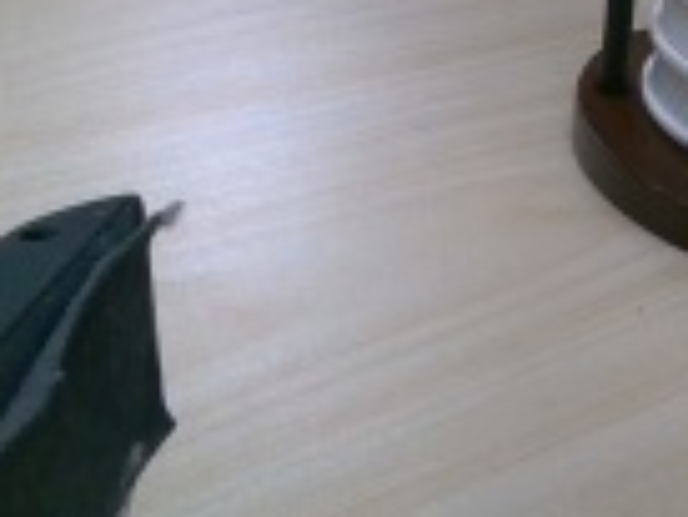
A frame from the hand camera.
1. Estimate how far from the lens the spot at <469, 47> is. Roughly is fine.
0.30 metres
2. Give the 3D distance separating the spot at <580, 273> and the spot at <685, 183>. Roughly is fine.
0.03 metres
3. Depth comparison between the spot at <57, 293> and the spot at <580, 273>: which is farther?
The spot at <580, 273>
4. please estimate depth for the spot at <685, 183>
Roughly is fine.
0.22 metres
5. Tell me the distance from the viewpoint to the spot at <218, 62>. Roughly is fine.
0.29 metres
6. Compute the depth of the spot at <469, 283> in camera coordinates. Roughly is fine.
0.21 metres
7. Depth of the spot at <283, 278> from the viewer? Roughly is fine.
0.21 metres
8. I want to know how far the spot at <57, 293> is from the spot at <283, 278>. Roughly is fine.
0.13 metres
